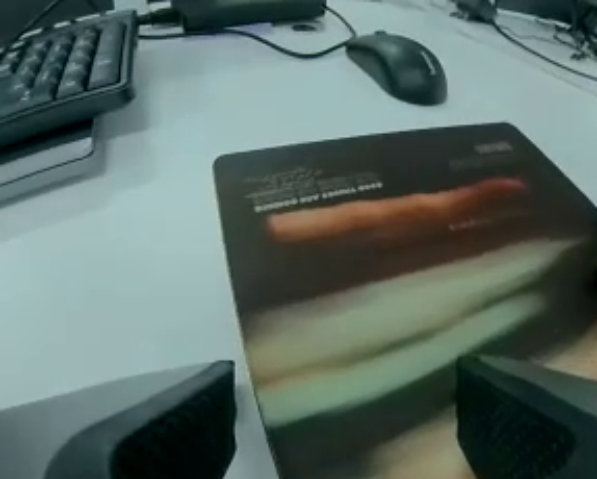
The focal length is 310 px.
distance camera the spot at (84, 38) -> 18.3cm
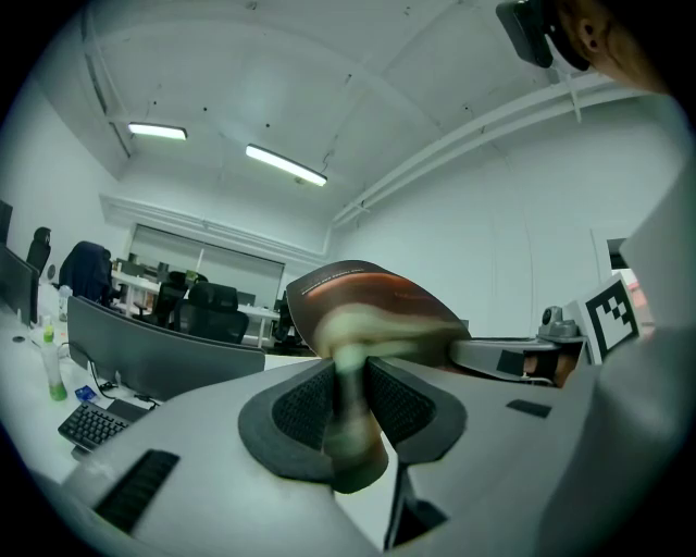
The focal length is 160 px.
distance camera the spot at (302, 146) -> 213.1cm
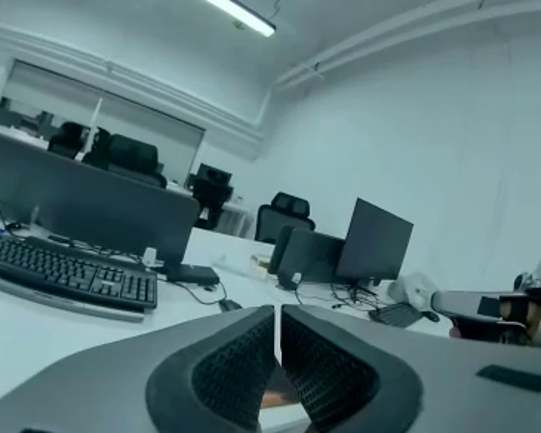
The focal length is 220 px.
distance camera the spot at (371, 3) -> 166.3cm
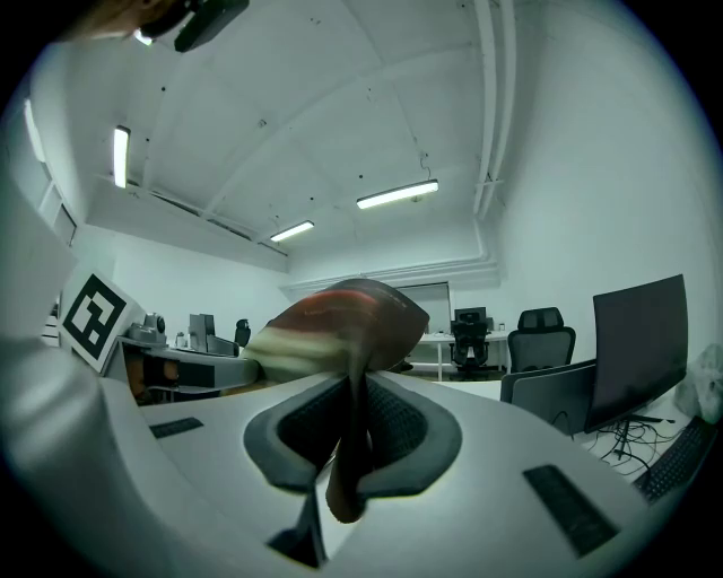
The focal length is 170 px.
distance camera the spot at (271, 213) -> 346.5cm
